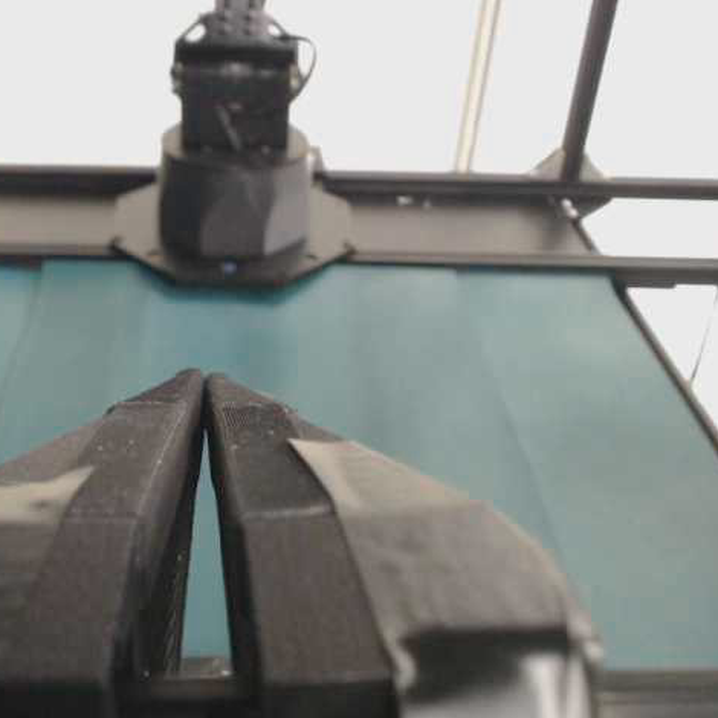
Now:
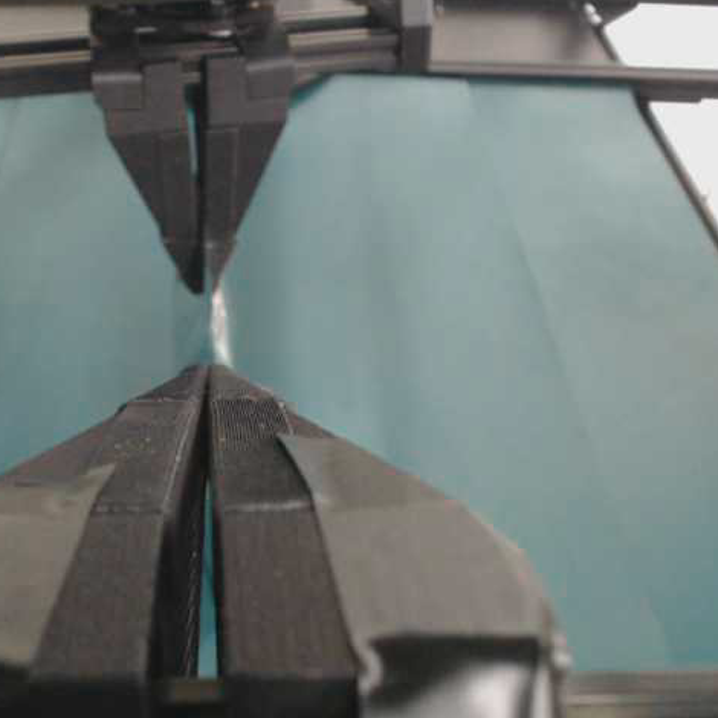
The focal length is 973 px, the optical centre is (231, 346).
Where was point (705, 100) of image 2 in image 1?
[679, 285]
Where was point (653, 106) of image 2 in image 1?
[630, 291]
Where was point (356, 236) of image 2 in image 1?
[352, 411]
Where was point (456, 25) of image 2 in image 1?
[443, 220]
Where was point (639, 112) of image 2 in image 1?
[617, 297]
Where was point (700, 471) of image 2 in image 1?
[691, 633]
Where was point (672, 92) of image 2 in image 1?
[648, 278]
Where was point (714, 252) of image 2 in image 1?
[694, 425]
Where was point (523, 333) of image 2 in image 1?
[513, 502]
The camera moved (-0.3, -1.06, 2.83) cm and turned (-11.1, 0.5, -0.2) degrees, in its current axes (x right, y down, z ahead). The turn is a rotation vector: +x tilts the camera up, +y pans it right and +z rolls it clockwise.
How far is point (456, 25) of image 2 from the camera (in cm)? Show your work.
In image 1: (443, 220)
Lens distortion: small
Corrected for the turn = (443, 220) rotated by (11.1, -0.5, 0.2) degrees = (444, 22)
Parallax in x = 444 - 456 = -12 px
Pixels from centre = 444 - 231 = 213 px
Depth = (focal length · move right - pixels from centre · move ahead) / parallax = (973 · (-0.3) - 213 · 2.83) / (-12) = (-291.9 - 602.79) / (-12) = -894.69 / (-12) = 74.6 cm
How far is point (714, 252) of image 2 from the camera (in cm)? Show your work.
In image 1: (694, 425)
Lens distortion: small
Corrected for the turn = (694, 425) rotated by (11.1, -0.5, 0.2) degrees = (685, 238)
Parallax in x = 685 - 714 = -29 px
Pixels from centre = 685 - 231 = 454 px
Depth = (focal length · move right - pixels from centre · move ahead) / parallax = (973 · (-0.3) - 454 · 2.83) / (-29) = (-291.9 - 1284.82) / (-29) = -1576.72 / (-29) = 54.4 cm
